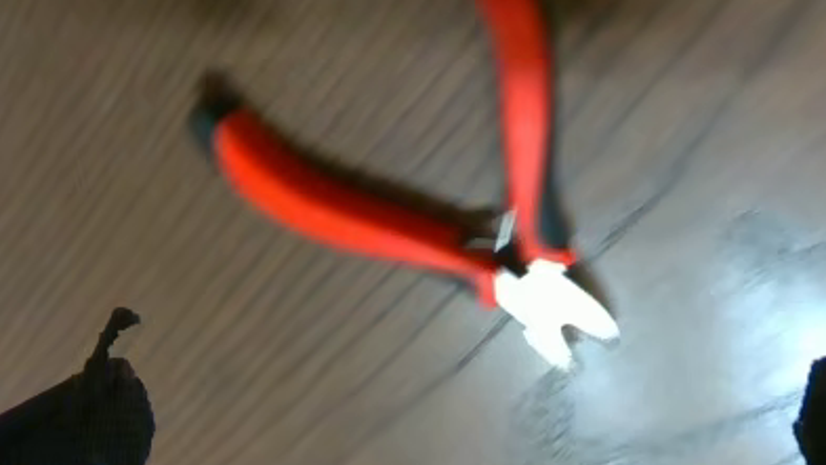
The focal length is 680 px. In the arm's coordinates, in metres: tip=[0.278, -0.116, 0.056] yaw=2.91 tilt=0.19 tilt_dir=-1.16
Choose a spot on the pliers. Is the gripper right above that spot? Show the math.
Pliers: pixel (513, 270)
Spot straight below the gripper: (503, 237)
Offset right in the image: about 0.003 m
Offset up in the image: about -0.008 m
Image right, in the arm's axes = (cos(yaw), sin(yaw)) = (cos(2.91), sin(2.91)) = (-0.973, 0.230)
Image up, in the arm's axes = (-sin(yaw), cos(yaw)) = (-0.230, -0.973)
Move = offset right * image right + offset up * image up = 0.003 * (-0.973, 0.230) + (-0.008) * (-0.230, -0.973) = (-0.001, 0.008) m
Target = tip + move = (0.278, -0.116) + (-0.001, 0.008) = (0.277, -0.108) m
Distance to move = sqrt((-0.001)^2 + 0.008^2) = 0.008 m
Lined up (within 0.02 m)? 0.008 < 0.02, so yes
